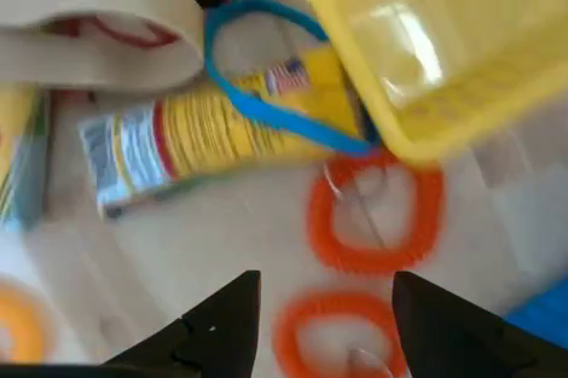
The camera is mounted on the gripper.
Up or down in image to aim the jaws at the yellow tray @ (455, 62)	Up.
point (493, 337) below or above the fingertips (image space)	Below.
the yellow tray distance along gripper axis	2.1 inches.
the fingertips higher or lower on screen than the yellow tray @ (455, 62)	Lower.
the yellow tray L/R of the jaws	Right.
